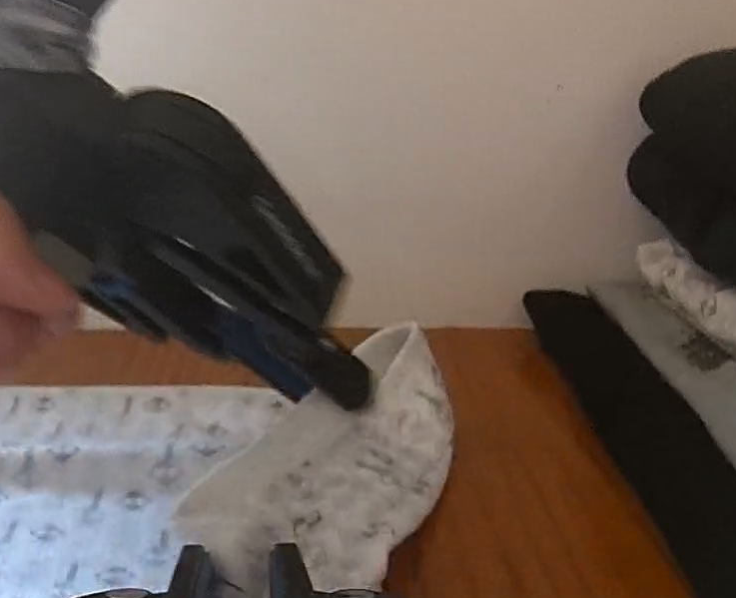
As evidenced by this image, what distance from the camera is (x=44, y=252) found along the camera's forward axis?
0.158 metres

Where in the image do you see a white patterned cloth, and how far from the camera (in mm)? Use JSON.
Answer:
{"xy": [22, 505], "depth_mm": 220}

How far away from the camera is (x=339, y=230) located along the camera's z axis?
0.408 m

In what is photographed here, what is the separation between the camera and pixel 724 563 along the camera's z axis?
19.5cm

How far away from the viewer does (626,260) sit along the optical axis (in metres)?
0.422

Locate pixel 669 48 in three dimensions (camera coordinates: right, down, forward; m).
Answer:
(0.177, -0.146, 0.391)

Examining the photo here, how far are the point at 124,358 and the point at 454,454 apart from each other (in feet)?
0.595

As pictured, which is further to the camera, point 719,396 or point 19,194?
point 719,396

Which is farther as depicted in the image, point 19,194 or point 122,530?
point 122,530

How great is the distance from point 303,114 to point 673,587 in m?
0.291

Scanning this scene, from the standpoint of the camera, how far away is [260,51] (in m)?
0.379

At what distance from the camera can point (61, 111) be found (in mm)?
138

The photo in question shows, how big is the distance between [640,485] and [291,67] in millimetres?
266

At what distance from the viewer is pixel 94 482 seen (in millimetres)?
236

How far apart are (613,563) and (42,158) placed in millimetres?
194

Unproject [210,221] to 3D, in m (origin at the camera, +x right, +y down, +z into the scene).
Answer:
(-0.035, -0.018, 0.165)

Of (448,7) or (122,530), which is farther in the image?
(448,7)

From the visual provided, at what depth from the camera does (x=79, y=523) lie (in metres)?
0.214
